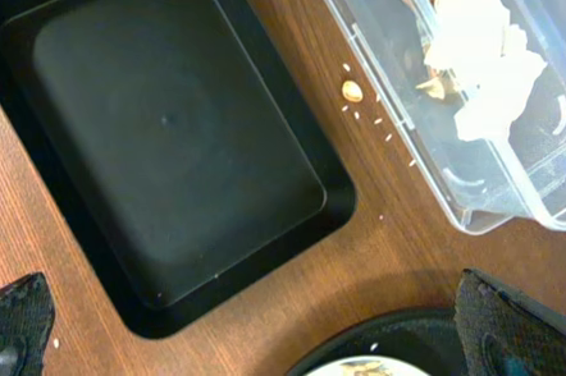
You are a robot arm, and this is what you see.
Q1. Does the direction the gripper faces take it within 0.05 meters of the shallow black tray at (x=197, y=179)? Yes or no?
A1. No.

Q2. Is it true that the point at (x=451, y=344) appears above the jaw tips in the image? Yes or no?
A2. No.

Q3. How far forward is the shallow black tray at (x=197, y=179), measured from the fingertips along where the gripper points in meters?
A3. 0.213

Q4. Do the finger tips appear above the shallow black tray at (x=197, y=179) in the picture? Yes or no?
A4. No.

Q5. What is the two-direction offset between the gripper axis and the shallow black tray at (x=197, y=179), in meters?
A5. 0.047 to the left and 0.096 down

